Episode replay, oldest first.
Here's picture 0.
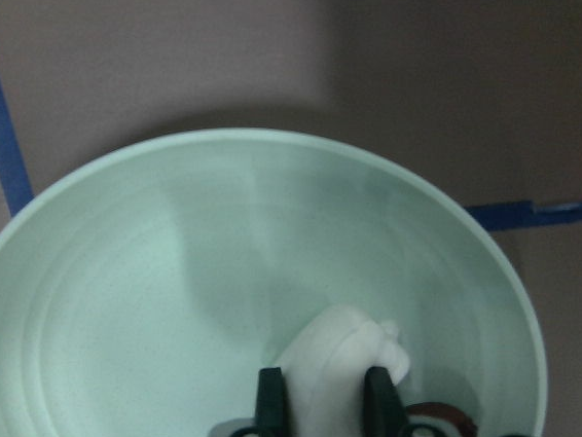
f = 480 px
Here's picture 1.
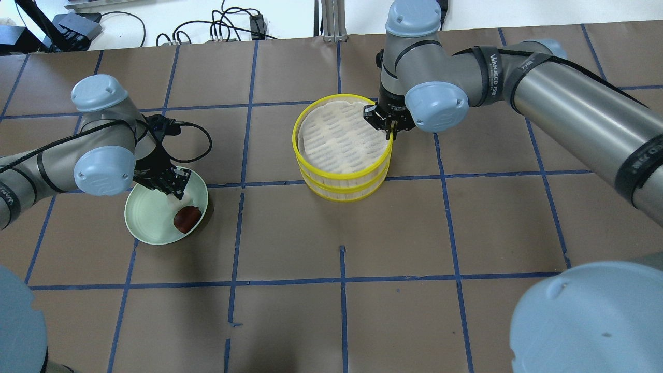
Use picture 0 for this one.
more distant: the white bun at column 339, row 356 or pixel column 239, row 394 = pixel column 239, row 394
